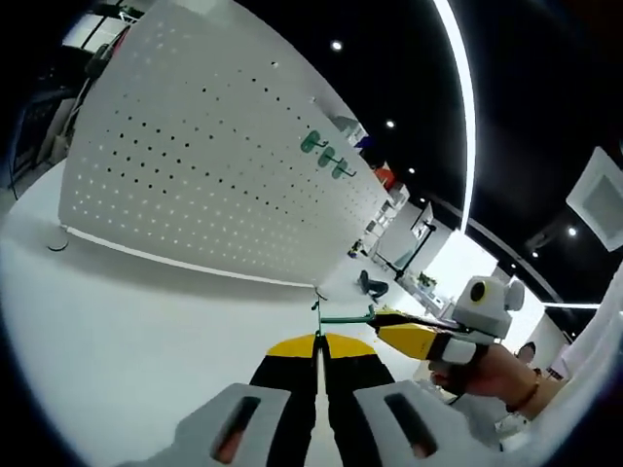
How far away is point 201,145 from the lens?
24.1 cm

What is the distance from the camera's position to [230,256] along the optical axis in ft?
1.27

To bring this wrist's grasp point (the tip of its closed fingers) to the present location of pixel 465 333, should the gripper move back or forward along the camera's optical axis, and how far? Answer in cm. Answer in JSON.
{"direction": "forward", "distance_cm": 2.7}

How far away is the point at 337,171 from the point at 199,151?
281 millimetres

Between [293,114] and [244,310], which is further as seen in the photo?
[244,310]

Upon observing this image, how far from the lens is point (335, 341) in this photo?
0.09m

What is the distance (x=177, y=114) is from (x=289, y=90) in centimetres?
17.4

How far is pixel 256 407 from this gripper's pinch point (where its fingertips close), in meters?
0.08

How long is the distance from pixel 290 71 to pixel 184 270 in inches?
116.36

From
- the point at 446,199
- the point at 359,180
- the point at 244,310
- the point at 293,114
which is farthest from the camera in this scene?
the point at 446,199

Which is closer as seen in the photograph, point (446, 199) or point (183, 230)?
point (183, 230)

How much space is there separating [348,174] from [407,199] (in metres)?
5.58

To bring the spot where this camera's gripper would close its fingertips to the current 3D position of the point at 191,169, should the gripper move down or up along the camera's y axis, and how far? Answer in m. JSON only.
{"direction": "up", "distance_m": 0.152}

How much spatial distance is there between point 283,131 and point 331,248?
355mm

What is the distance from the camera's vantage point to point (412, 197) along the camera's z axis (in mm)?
5230

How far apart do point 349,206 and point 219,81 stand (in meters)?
0.41

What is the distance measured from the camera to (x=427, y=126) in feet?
8.51

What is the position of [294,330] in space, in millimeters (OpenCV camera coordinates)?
(-45, 189, 393)

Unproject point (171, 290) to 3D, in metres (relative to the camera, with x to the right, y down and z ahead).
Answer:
(-0.232, 0.084, 0.264)

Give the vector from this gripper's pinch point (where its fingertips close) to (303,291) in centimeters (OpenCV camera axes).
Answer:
(-3.5, 10.2, 45.6)

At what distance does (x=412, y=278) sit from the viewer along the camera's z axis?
3.31 m

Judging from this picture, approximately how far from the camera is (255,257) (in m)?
0.43

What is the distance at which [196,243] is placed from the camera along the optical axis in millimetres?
324

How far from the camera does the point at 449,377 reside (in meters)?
0.16

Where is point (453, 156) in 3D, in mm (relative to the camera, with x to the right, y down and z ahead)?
(2354, -1413, 2762)

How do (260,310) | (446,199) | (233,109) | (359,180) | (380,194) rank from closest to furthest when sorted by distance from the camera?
1. (233,109)
2. (260,310)
3. (359,180)
4. (380,194)
5. (446,199)

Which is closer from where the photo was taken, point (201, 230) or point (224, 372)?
point (224, 372)
